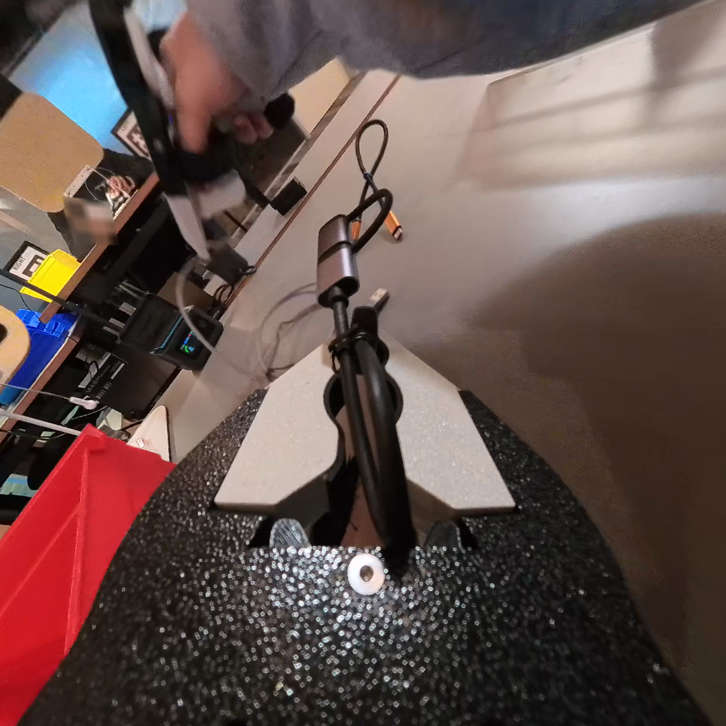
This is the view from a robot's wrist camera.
* **viewer distance to the grey metal hub at pixel [334, 261]:** 4.3 in
* **the pale bench at pixel [452, 196] distance from lens:** 10.3 in
* **more remote of the spot at [409, 303] and the spot at [59, 377]:** the spot at [59, 377]
* **the spot at [311, 80] depth value:** 135.4 in
* **direct distance the pale bench at pixel [452, 196]–the grey metal hub at pixel [334, 261]:** 8.1 in
